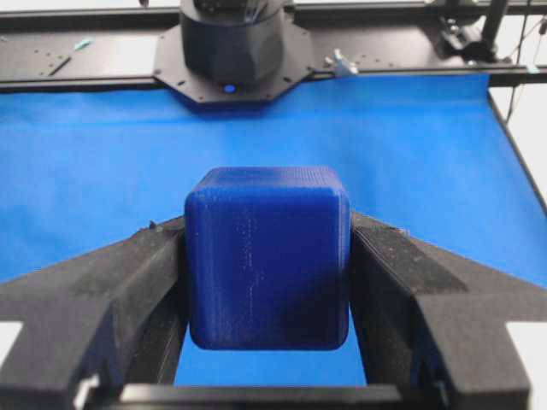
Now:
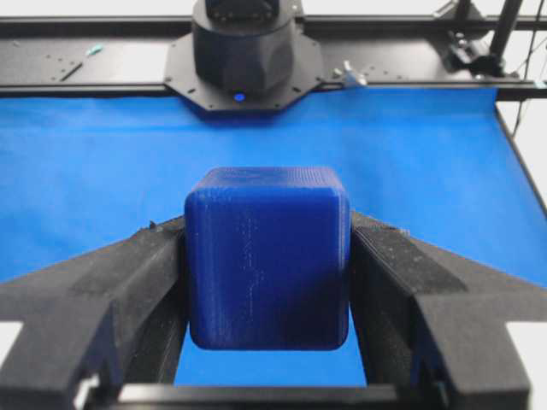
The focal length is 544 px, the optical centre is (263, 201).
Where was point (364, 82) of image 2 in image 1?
[355, 70]
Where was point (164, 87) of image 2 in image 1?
[154, 80]
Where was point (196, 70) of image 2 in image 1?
[185, 62]
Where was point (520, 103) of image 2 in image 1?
[513, 89]
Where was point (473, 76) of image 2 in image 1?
[466, 62]
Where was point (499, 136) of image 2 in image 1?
[493, 122]
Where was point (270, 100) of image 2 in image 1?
[261, 91]
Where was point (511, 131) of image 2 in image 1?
[504, 118]
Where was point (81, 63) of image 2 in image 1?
[70, 57]
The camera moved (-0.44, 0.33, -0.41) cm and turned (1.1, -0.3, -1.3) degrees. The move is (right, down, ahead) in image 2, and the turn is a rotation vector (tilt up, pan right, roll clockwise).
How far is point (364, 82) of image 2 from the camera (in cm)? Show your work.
Match in image 1: (355, 70)
Lens distortion: small
Corrected for the turn = (355, 70) rotated by (-1.1, 0.3, 1.3) degrees = (360, 83)
Shift in x = 360 − 364 = -4 px, too small to triangulate
Depth by eye ≈ 66.9 cm
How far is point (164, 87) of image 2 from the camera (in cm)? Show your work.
Match in image 1: (154, 80)
Lens distortion: small
Corrected for the turn = (154, 80) rotated by (-1.1, 0.3, 1.3) degrees = (160, 89)
Shift in x = 160 − 164 = -4 px, too small to triangulate
Depth by eye ≈ 66.4 cm
